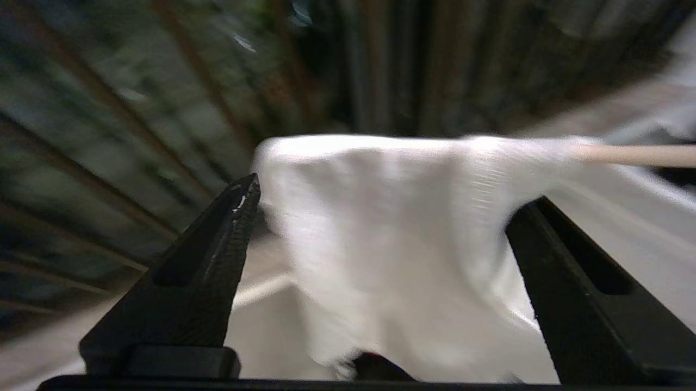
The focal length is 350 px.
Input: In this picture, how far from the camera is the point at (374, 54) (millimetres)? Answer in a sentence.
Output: Along the camera's viewing axis, the point at (374, 54) is 643 mm out.
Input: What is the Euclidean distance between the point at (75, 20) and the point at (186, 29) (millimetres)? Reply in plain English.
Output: Straight-line distance, the point at (75, 20) to the point at (186, 29): 123 mm.
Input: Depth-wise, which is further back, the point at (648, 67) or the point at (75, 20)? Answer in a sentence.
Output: In terms of distance to the camera, between the point at (648, 67) and the point at (75, 20) the larger belongs to the point at (648, 67).
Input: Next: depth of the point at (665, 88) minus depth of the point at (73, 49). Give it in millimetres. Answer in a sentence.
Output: From the camera, the point at (665, 88) is more distant than the point at (73, 49) by 608 mm.
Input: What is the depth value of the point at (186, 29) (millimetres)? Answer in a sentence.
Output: By my estimate, the point at (186, 29) is 480 mm from the camera.
